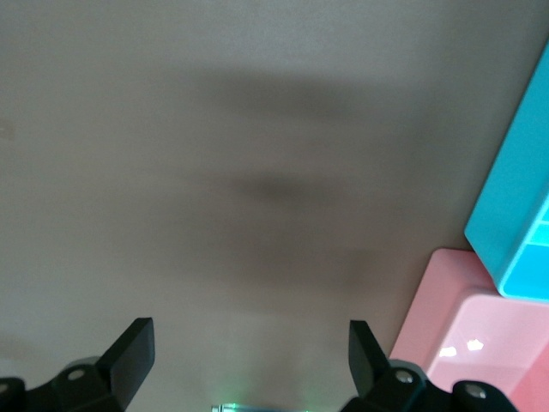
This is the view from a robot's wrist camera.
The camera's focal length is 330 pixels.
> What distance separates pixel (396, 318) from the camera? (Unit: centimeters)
48.1 cm
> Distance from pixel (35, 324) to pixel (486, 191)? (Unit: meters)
0.651 m
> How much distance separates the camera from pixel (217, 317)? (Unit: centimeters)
48.8 cm
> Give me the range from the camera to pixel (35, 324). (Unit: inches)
19.8 in
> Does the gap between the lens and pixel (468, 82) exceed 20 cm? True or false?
true
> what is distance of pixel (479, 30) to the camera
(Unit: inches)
12.3 in
